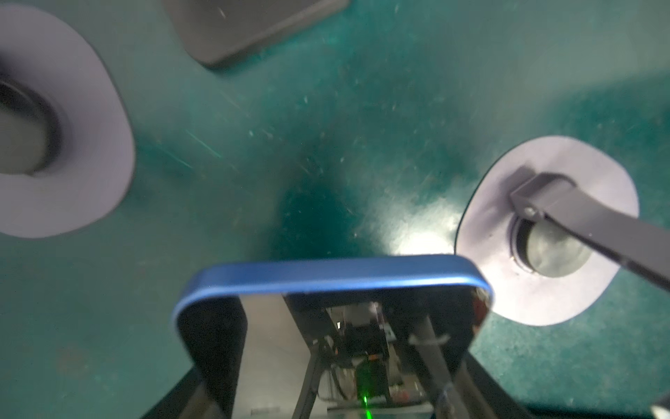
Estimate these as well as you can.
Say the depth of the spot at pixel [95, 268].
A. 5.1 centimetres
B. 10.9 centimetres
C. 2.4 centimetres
B
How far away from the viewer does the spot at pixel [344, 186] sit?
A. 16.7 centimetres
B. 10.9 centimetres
B
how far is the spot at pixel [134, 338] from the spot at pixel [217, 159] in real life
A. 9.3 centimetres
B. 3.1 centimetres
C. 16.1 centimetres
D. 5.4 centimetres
A
